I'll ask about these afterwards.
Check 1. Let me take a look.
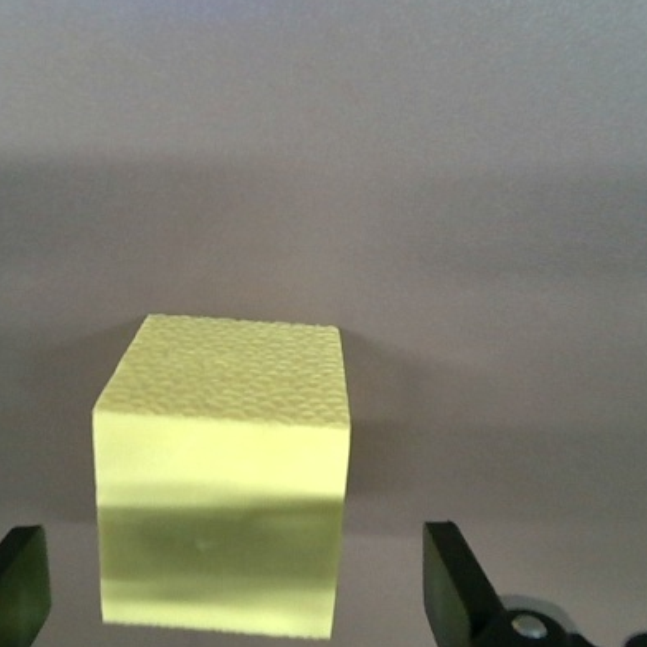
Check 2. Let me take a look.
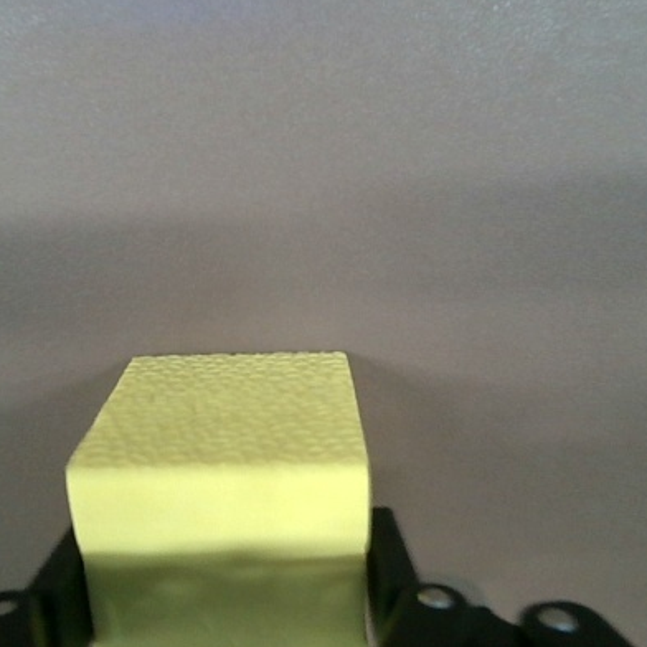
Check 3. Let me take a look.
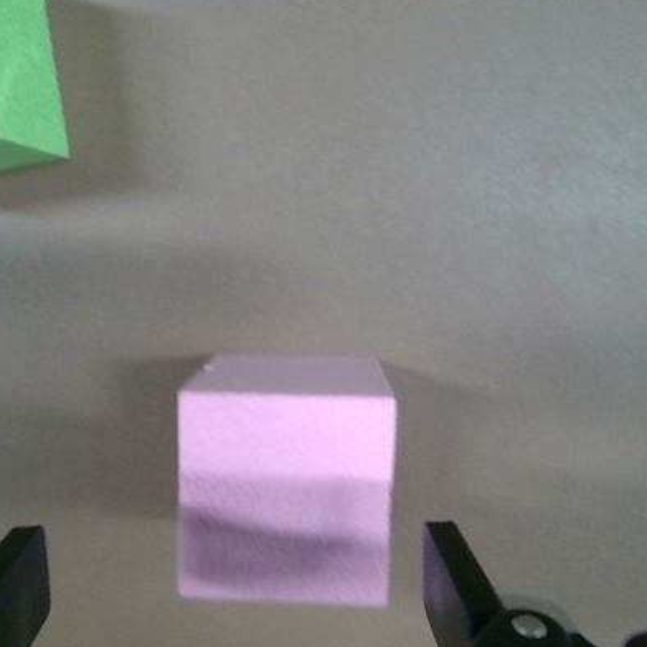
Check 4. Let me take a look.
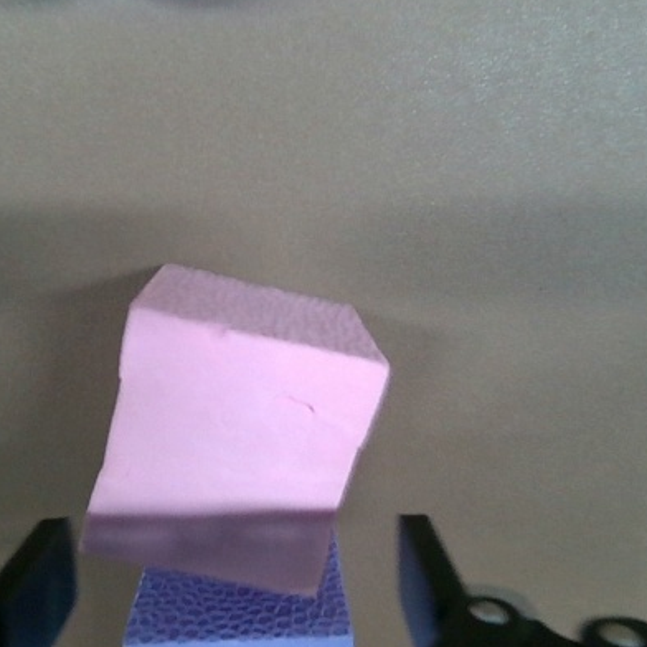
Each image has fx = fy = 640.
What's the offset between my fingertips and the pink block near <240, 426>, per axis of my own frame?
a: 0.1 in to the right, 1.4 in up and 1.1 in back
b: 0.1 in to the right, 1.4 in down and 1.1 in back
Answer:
a
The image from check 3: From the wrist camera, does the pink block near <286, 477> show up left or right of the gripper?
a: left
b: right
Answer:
b
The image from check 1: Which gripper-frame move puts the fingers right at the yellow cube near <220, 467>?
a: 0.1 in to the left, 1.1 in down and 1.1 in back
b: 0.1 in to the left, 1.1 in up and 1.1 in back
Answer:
b
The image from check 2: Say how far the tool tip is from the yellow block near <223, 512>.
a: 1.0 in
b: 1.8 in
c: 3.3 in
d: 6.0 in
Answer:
b
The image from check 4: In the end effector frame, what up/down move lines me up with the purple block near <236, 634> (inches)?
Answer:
0.4 in down.
